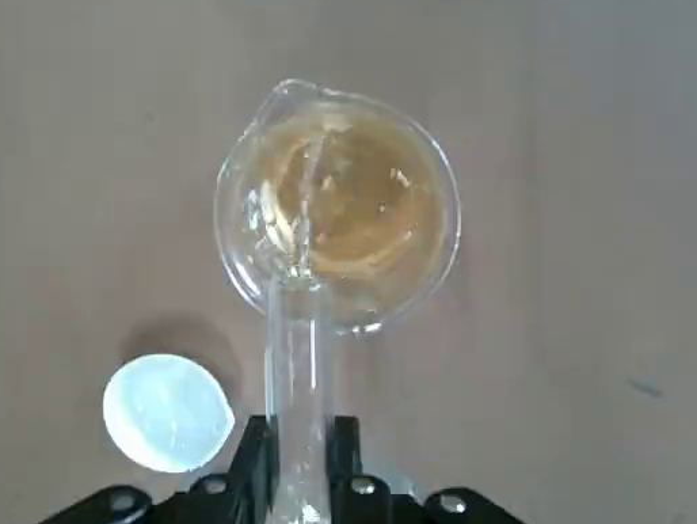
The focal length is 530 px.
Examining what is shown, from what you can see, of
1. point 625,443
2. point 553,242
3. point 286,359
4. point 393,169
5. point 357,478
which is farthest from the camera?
point 625,443

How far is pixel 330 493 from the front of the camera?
0.117m

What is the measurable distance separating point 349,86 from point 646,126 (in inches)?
5.58

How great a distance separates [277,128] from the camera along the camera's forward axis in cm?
19.2

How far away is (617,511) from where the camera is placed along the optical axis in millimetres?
302

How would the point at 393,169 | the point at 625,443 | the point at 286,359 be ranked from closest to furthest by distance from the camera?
the point at 286,359, the point at 393,169, the point at 625,443

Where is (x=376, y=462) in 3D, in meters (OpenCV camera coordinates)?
(0.016, 0.114, 0.297)

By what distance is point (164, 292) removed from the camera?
27.5 cm

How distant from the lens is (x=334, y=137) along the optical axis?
0.235m

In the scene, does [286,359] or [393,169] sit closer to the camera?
[286,359]

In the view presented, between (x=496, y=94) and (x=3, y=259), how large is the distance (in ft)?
0.875

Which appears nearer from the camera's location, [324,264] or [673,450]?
[324,264]

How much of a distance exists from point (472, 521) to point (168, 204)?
21.8 centimetres

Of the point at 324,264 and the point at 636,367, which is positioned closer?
the point at 324,264

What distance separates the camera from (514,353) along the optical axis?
28.1 cm

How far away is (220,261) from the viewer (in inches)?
10.67

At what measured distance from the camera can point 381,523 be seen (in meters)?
0.094

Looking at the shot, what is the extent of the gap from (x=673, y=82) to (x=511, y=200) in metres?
0.089

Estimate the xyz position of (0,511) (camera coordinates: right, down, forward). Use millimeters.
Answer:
(-214, 153, 311)

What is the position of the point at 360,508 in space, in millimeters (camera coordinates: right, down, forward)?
(2, 47, 100)

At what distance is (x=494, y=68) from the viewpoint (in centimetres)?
24.7

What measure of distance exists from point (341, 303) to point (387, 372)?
56mm

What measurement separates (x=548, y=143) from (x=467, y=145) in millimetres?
39
